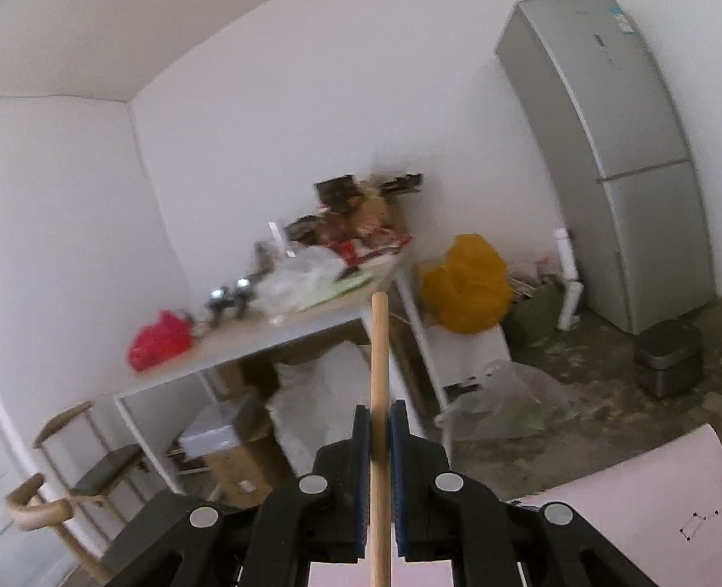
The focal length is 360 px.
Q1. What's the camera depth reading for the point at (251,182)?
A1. About 2.08 metres from the camera.

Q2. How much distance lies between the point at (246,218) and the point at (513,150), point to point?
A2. 1.66 metres

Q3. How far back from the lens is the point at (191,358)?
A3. It's about 0.96 metres away.

